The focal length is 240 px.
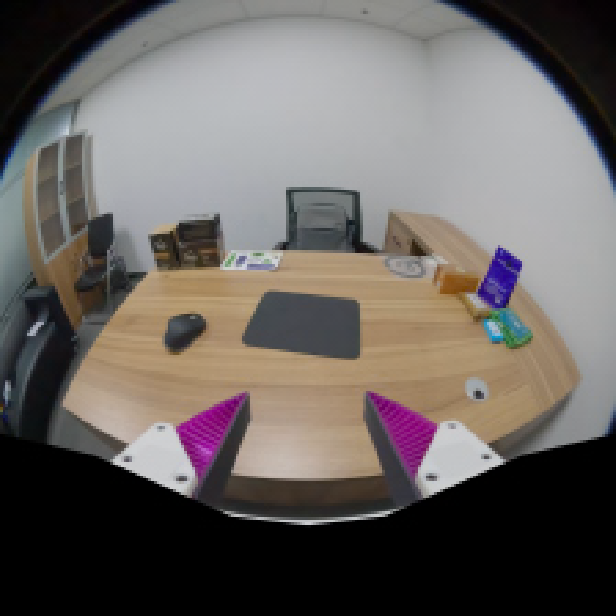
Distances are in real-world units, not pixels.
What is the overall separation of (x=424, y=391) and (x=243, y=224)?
185.7 centimetres

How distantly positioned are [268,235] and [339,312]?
1534 millimetres

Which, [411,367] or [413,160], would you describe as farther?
[413,160]

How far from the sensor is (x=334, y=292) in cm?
66.5

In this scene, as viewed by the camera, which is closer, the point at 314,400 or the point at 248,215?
the point at 314,400

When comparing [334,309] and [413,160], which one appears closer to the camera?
[334,309]

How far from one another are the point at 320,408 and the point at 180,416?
250mm

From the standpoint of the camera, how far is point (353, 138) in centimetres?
147.0

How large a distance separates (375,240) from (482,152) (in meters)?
1.225

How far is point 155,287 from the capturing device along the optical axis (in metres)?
0.662

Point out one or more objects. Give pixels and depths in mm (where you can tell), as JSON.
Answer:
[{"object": "purple upright sign", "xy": [499, 276], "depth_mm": 608}, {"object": "light wooden bench", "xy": [166, 391], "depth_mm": 382}, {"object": "dark grey rectangular mouse mat", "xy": [303, 323], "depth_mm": 559}, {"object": "small black computer mouse", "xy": [185, 331], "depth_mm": 469}, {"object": "black mesh office chair", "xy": [325, 218]}]

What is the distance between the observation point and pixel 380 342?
52.0cm

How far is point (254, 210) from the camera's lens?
1808 mm

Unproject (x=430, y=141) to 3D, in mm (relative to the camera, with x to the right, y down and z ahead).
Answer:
(1003, -1361, 1422)

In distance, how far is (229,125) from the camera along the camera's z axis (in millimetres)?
1363

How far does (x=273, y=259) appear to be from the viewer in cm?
80.5

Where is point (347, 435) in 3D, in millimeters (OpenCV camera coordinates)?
(64, 208, 346)

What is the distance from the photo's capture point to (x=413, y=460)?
7.9 centimetres
